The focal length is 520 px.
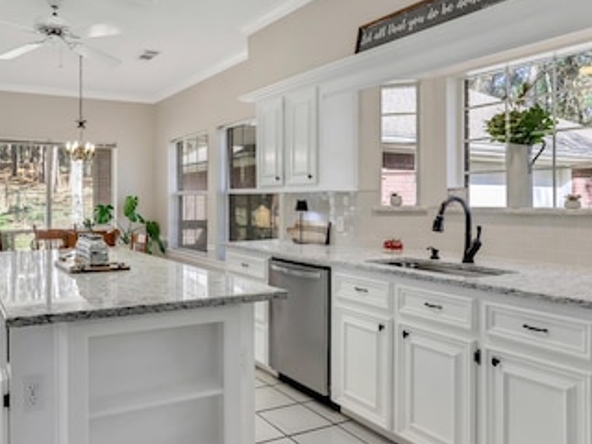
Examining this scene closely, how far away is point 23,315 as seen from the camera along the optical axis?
150 centimetres

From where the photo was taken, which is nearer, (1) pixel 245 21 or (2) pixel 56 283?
(2) pixel 56 283

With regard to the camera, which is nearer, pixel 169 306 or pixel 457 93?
pixel 169 306

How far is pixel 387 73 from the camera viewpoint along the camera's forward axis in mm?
3426

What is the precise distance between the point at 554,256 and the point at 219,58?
3953mm

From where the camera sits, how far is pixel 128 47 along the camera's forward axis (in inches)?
197

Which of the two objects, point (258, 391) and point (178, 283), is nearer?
point (178, 283)

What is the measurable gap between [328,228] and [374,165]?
0.62m

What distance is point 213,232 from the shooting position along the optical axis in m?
5.96

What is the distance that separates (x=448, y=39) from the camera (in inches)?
118

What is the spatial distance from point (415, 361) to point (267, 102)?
245 cm

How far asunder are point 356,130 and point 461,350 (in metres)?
1.83

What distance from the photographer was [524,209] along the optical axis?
3.07 m

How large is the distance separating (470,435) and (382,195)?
1769mm

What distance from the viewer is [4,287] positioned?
1.98 metres

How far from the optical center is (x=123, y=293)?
6.34 ft

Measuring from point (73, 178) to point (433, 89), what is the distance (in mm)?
5155

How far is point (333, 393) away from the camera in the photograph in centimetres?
321

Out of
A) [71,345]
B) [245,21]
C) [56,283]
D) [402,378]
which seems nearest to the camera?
[71,345]

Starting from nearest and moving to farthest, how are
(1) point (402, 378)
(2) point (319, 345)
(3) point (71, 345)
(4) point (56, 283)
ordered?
(3) point (71, 345), (4) point (56, 283), (1) point (402, 378), (2) point (319, 345)

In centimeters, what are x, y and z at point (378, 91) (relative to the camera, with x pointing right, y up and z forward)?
(54, 91, 375)

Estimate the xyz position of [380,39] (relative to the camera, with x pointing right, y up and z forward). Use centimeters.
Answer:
(51, 118, 348)

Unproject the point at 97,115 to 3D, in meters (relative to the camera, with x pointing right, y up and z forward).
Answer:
(-2.81, 1.50, 6.90)
